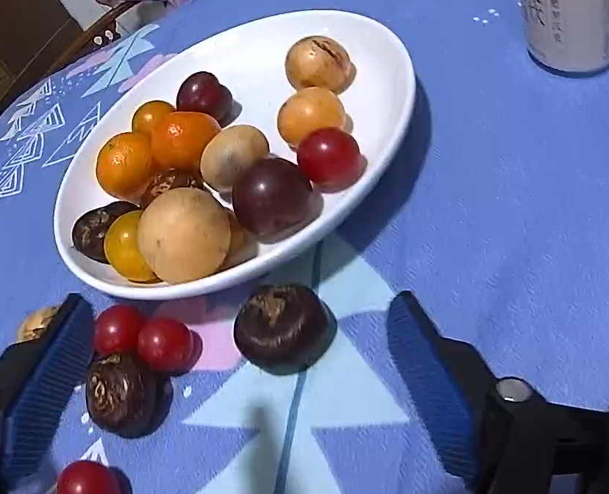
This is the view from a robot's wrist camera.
Using depth, how far is the surface at (193,459) from the surface at (601,281)?
0.189 m

Please tell me the depth of the surface at (193,459) as seen from the camera.
0.184 m

Not the pixel distance, the real one: how far is the surface at (280,141) from the surface at (332,13)?
0.111 m

